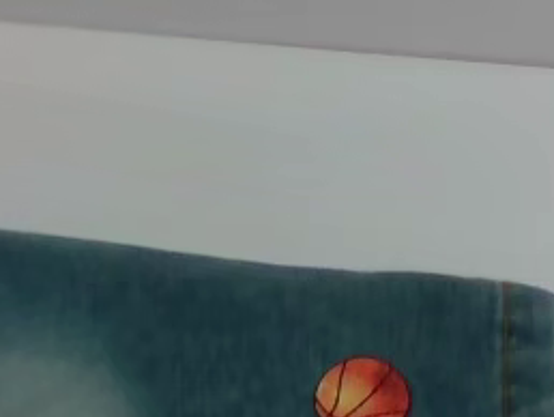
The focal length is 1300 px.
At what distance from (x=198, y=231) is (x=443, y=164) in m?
0.087

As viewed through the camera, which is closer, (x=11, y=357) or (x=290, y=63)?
(x=11, y=357)

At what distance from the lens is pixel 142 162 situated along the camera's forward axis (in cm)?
45.5

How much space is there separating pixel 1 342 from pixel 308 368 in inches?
3.70

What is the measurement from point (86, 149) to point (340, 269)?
106 mm

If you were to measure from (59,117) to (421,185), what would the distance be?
13.4 centimetres

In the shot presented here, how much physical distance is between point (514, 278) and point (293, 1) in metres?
0.136

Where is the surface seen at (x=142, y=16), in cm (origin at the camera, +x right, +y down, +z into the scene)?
(-5.0, -7.1, 49.6)

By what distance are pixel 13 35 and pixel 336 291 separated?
0.182 meters

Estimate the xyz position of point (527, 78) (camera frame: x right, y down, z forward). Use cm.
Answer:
(9.1, -4.7, 47.5)

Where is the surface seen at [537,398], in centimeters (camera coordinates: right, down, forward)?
(7.5, 5.4, 36.7)

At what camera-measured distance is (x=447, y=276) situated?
1.322 ft

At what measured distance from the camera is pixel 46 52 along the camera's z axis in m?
0.500

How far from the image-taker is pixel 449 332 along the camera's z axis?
38.7 centimetres

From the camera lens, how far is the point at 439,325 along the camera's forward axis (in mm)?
390

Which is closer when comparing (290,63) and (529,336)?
(529,336)

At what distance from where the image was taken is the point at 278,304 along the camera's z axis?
40.1 cm

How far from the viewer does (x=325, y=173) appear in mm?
447

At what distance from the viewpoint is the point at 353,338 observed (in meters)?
0.390

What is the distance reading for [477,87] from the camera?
0.473 metres
